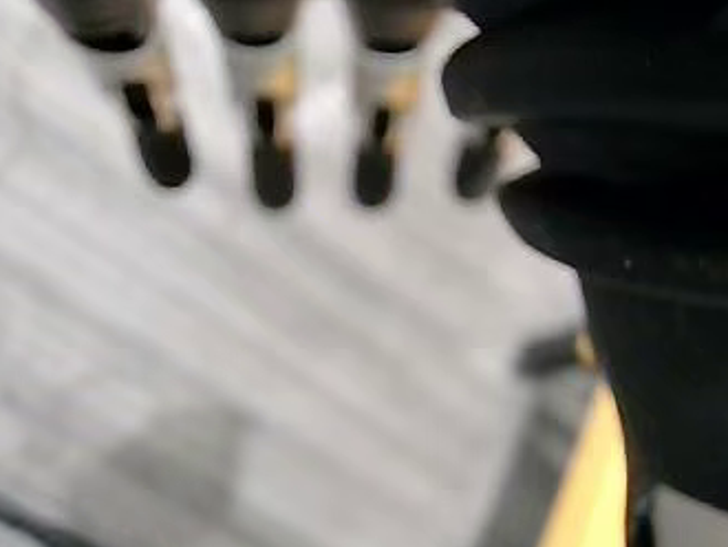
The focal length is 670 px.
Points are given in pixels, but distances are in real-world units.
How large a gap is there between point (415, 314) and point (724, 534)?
635 millimetres

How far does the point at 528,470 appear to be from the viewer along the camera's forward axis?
716mm

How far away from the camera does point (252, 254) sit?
638mm

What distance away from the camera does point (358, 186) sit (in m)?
0.202

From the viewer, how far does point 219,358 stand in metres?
0.591

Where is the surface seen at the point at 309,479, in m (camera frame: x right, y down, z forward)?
(-0.048, 0.191, 0.599)

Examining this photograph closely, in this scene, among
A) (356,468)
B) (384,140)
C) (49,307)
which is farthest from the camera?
(356,468)

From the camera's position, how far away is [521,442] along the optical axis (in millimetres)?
720

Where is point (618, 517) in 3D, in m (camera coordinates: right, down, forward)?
(0.188, 0.181, 0.500)

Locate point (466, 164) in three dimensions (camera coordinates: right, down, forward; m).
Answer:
(0.025, -0.026, 0.166)

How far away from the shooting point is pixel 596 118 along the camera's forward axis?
0.210ft

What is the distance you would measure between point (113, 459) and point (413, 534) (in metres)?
0.295

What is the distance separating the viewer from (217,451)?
56.7cm

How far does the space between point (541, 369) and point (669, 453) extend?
0.714m

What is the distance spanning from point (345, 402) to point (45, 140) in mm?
363

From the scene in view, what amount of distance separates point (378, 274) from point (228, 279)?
0.538ft

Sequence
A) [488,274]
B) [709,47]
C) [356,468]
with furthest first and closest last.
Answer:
[488,274] → [356,468] → [709,47]

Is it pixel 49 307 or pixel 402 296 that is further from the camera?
pixel 402 296

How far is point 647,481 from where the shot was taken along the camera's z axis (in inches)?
3.24

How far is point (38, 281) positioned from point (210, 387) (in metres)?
0.171

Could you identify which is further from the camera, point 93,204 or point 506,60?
point 93,204

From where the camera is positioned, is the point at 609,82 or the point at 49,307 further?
the point at 49,307

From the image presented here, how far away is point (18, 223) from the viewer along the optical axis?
1.779 feet
